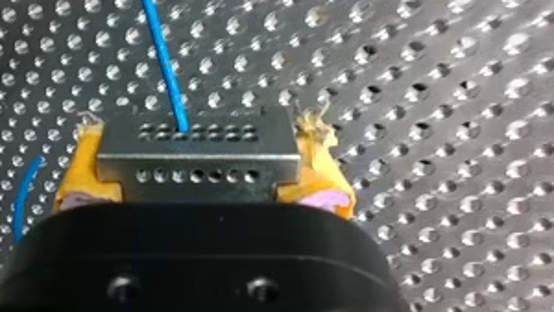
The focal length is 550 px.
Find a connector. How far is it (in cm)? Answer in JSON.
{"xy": [196, 139], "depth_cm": 12.1}
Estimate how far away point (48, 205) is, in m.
0.396
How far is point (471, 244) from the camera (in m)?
0.279
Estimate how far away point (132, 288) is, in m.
0.077
